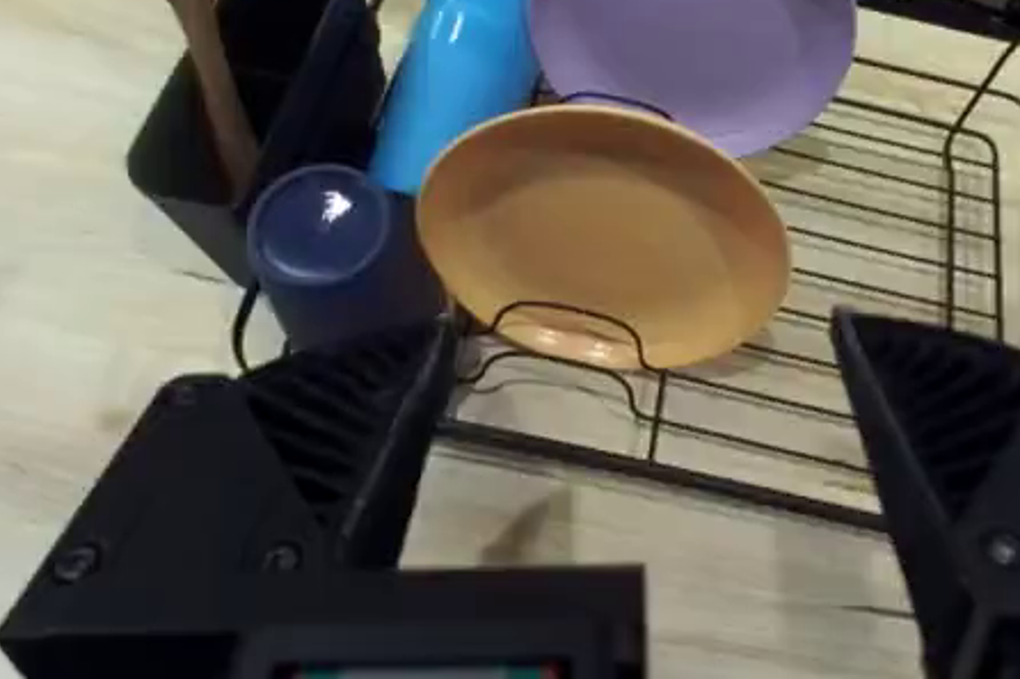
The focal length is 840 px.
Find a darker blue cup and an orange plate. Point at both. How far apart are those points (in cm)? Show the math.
Darker blue cup: pixel (344, 277), depth ≈ 29.8 cm
Orange plate: pixel (593, 213), depth ≈ 39.6 cm
Offset in the image plane ≈ 8.9 cm
Depth offset = 39.6 − 29.8 = 9.8 cm
Distance = √(offset in the image plane² + depth offset²) = √(8.9² + 9.8²) = 13.2 cm
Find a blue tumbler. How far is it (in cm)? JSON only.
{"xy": [467, 74], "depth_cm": 43.7}
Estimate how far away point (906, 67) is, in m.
0.597
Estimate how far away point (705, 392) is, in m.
0.469
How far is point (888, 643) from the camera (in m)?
0.422
